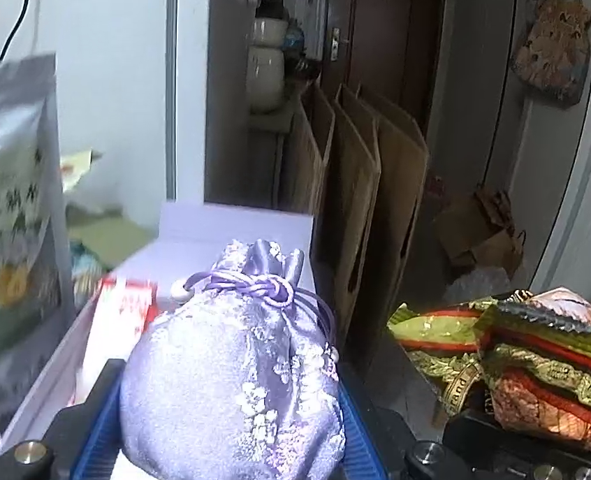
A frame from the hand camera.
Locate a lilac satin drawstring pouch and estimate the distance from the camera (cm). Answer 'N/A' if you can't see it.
(234, 386), 9.3 centimetres
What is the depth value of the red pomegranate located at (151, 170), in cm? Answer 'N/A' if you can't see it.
N/A
